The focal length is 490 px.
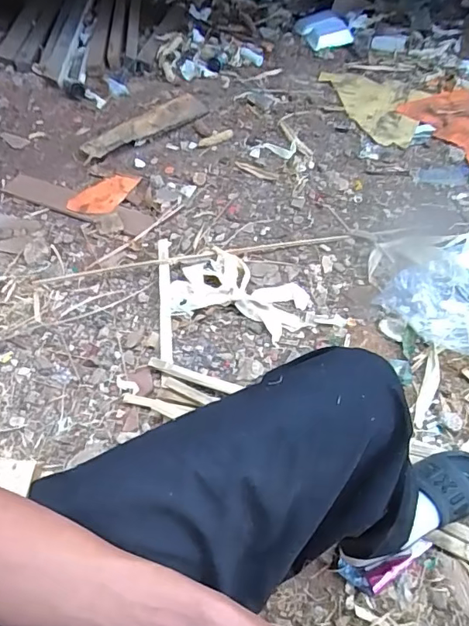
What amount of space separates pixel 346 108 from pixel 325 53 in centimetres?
37.6

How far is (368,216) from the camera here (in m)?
1.325

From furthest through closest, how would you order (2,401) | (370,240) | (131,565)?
(370,240), (2,401), (131,565)

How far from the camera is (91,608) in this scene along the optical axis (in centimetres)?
32.3

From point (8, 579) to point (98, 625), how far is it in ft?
0.221

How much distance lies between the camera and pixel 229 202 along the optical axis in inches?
55.59

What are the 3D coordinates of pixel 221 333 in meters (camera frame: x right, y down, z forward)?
(-0.028, 0.048, 1.095)

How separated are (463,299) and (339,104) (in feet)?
3.015

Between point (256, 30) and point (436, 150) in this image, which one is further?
point (256, 30)

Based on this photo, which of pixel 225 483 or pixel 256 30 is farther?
pixel 256 30

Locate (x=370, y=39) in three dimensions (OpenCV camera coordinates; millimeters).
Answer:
(528, -1051, 1952)

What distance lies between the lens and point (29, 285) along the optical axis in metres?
1.231

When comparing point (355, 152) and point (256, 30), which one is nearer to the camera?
point (355, 152)

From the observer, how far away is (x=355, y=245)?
4.064 ft

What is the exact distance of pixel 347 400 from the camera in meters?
0.386

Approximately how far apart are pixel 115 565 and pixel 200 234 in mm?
1043

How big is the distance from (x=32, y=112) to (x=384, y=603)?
174.6cm

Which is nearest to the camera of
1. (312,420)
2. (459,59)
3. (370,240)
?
(312,420)

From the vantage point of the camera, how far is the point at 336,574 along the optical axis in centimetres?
74.2

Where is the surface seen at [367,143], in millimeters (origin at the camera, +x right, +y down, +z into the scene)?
(406, -509, 1509)

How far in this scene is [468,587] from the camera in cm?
71.1

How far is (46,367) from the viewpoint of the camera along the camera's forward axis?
3.473 ft

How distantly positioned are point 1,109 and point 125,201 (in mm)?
665
